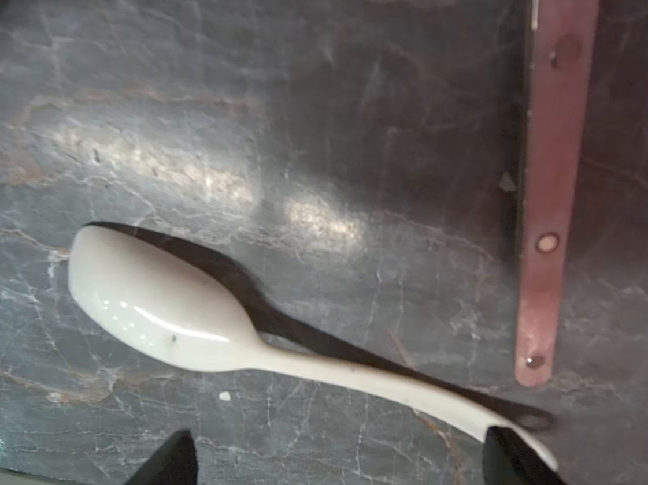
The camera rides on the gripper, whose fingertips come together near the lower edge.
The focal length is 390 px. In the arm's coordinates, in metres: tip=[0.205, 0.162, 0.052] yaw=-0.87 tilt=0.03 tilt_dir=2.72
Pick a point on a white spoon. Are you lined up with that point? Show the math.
White spoon: pixel (148, 296)
Going straight down, the gripper lands at: (347, 324)
Gap right in the image ≈ -0.059 m
Gap up in the image ≈ 0.020 m
Image right, in the arm's axes = (cos(yaw), sin(yaw)) = (cos(-0.87), sin(-0.87)) = (0.645, -0.764)
Image up, in the arm's axes = (-sin(yaw), cos(yaw)) = (0.764, 0.645)
Move = gap right × image right + gap up × image up = -0.059 × (0.645, -0.764) + 0.020 × (0.764, 0.645) = (-0.023, 0.058) m
Target = tip + move = (0.205, 0.162) + (-0.023, 0.058) = (0.182, 0.220) m
Distance to move = √((-0.023)² + 0.058²) = 0.062 m
Lined up (within 0.02 m)? 0.062 ≥ 0.02, so no
